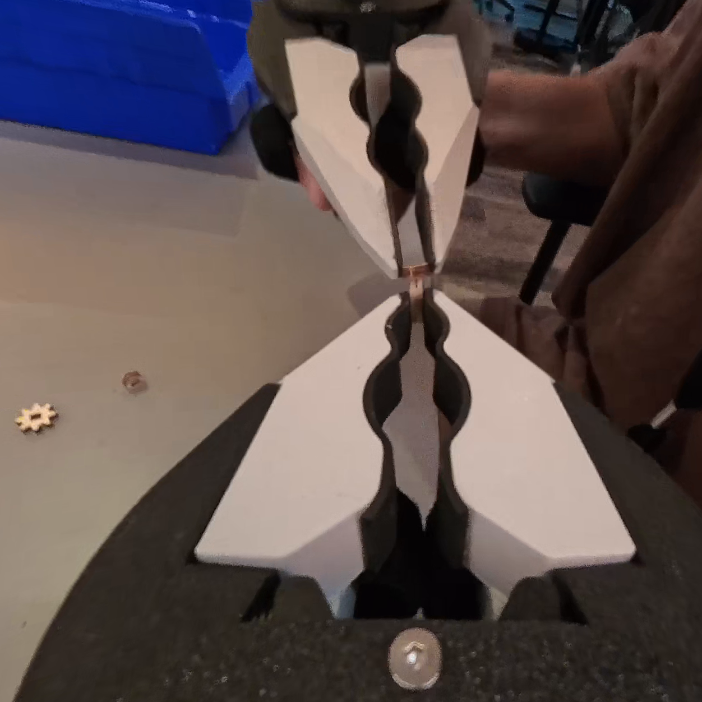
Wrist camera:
Say the depth of the spot at pixel x=664, y=347. [cm] Digits only.
20.1
Please tell me whether the blue bin seen at x=59, y=28 or the spot at pixel x=648, y=601 is farther from the camera.
blue bin seen at x=59, y=28
Measure the spot at pixel x=648, y=601 to the blue bin seen at x=59, y=28, straight line. [cm] Digits only.
46.1
What distance separates the spot at pixel x=35, y=273 from the camera, in cm? Digits only.
30.9
Determine whether the spot at pixel x=499, y=225 is positioned at a distance of less than 70 centimeters from the camera.
no
